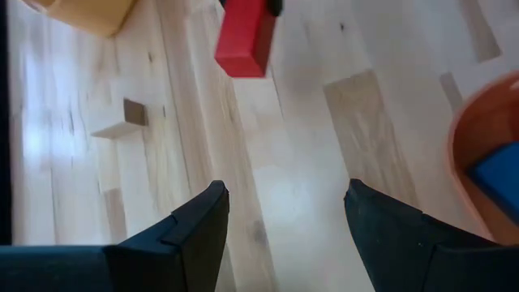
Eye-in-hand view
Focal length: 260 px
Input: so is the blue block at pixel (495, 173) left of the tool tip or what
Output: No
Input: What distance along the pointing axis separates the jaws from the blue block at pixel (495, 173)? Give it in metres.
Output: 0.054 m
